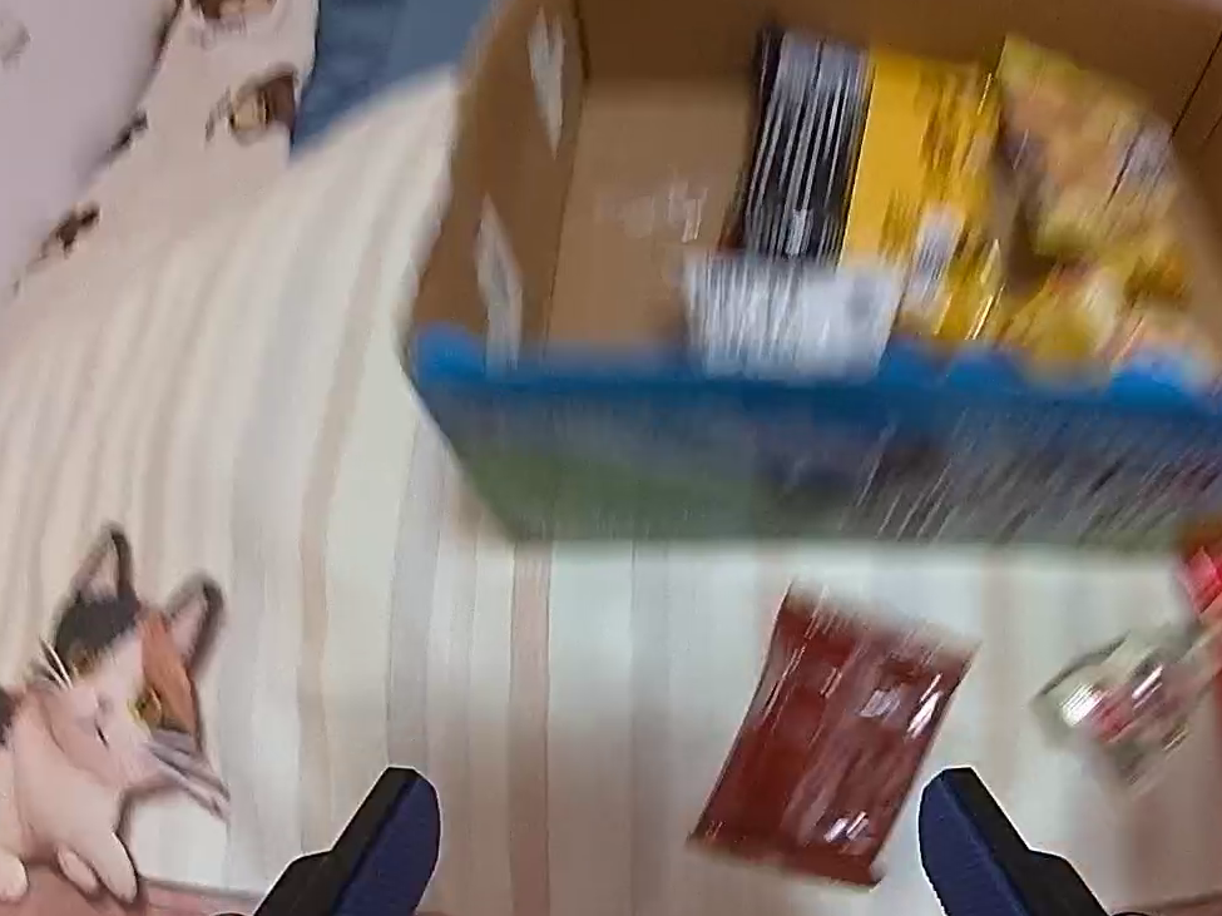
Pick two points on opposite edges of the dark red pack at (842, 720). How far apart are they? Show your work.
True span ≈ 8.6 cm
Opposite edges: (785, 870), (882, 616)
Apparent span = √((882 - 785)² + (870 - 616)²) = 272 px
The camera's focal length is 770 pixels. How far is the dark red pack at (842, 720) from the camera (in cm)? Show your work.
Distance from the camera = focal length × true span / apparent span = 770 × 8.6 / 272 = 24.3 cm
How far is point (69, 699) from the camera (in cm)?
24.7
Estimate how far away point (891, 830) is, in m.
0.223
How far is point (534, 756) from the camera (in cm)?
23.4
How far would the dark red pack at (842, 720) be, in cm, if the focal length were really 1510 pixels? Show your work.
Distance from the camera = focal length × true span / apparent span = 1510 × 8.6 / 272 = 47.7 cm
